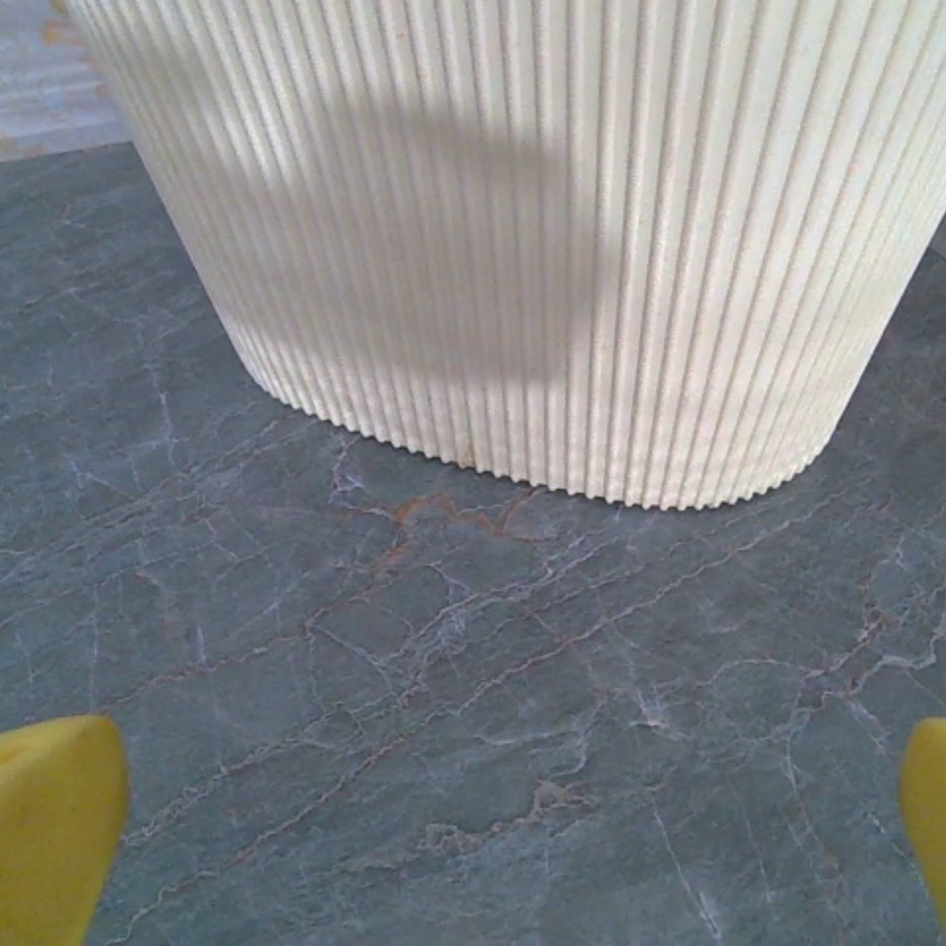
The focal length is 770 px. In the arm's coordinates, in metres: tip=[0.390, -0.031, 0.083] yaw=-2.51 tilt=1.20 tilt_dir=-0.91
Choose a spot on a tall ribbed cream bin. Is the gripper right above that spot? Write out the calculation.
Tall ribbed cream bin: at (594, 247)
Going straight down, the gripper lands at: (537, 902)
Gap right in the picture ≈ 0.015 m
Gap up in the picture ≈ 0.092 m
Picture right, in the arm's axes = (cos(yaw), sin(yaw)) = (cos(-2.51), sin(-2.51)) = (-0.807, -0.590)
Picture up, in the arm's axes = (-sin(yaw), cos(yaw)) = (0.590, -0.807)
Move = gap right × picture right + gap up × picture up = 0.015 × (-0.807, -0.590) + 0.092 × (0.590, -0.807) = (0.042, -0.083) m
New position = tip + move = (0.390, -0.031) + (0.042, -0.083) = (0.432, -0.114) m
Length of the move = √(0.042² + (-0.083)²) = 0.093 m
Lined up (within 0.02 m)? 0.093 ≥ 0.02, so no
